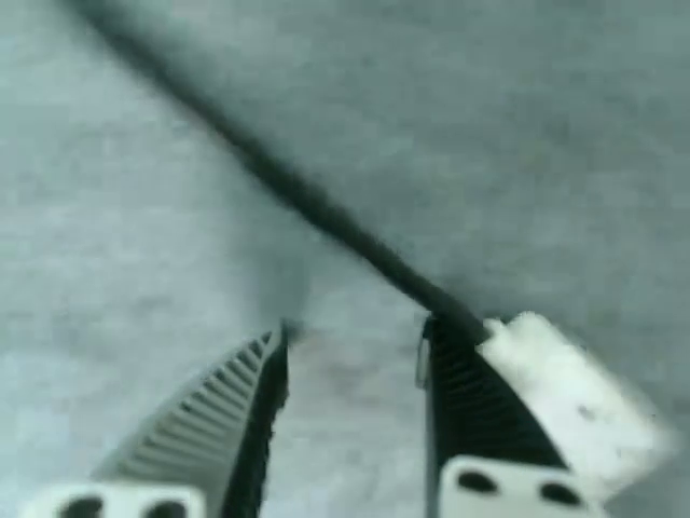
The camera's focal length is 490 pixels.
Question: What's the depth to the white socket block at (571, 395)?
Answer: ~11.9 centimeters.

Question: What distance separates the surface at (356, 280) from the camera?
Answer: ~10.8 centimeters.

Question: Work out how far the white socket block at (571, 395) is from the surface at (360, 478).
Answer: ~6.7 centimeters.

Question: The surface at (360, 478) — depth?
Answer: ~14.8 centimeters.

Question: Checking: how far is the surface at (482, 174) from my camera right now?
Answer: ~9.7 centimeters.

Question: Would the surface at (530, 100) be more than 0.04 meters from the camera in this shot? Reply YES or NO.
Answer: YES.

